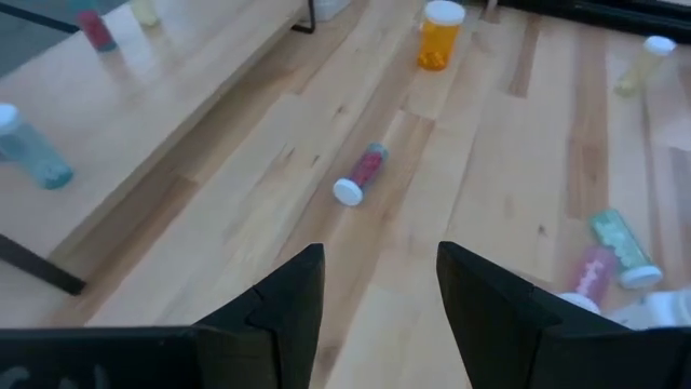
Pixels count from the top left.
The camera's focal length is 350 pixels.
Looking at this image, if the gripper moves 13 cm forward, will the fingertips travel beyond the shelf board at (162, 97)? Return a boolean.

false

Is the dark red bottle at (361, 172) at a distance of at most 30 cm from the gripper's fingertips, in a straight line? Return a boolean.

true

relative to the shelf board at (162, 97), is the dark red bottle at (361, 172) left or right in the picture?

right

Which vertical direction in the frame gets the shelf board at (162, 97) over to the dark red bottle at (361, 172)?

down

